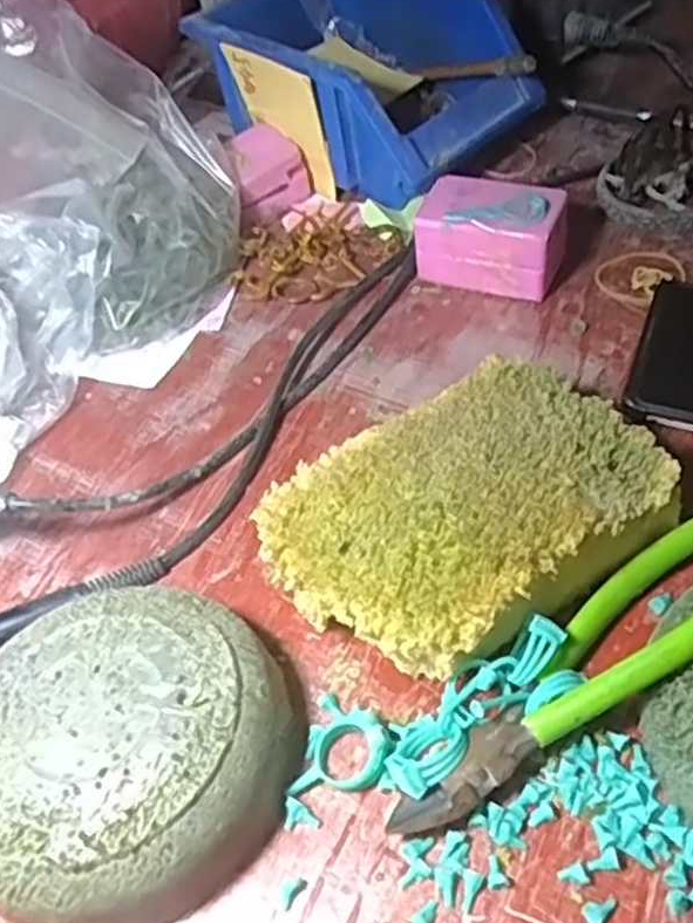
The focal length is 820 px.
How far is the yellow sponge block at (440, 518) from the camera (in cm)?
30.6
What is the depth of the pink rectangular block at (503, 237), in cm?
41.9
